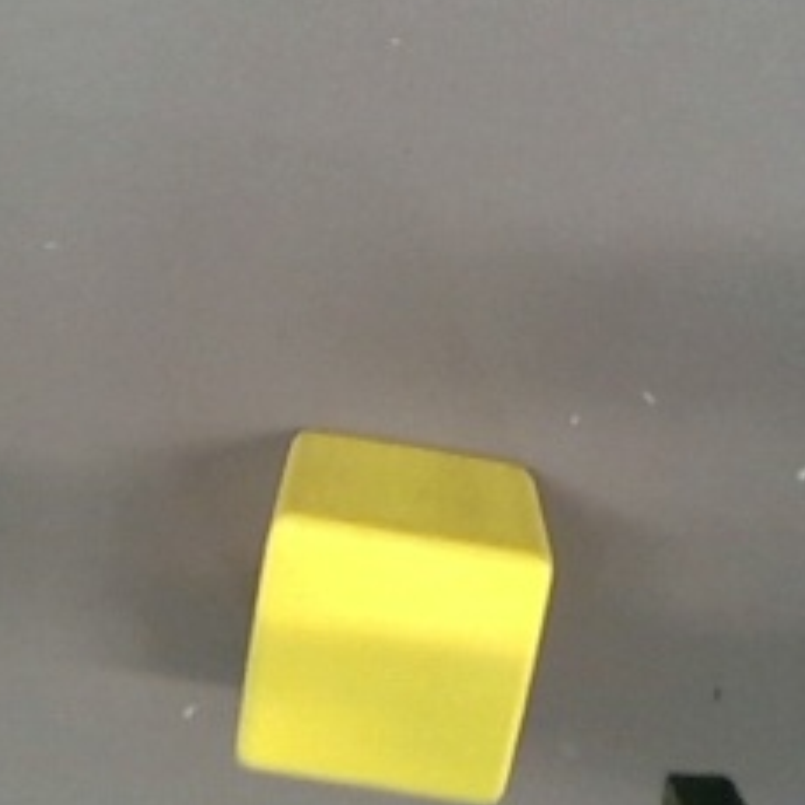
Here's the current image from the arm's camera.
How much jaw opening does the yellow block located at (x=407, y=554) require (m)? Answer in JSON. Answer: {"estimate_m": 0.049}
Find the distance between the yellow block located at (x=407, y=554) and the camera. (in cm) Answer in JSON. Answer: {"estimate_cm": 23.5}
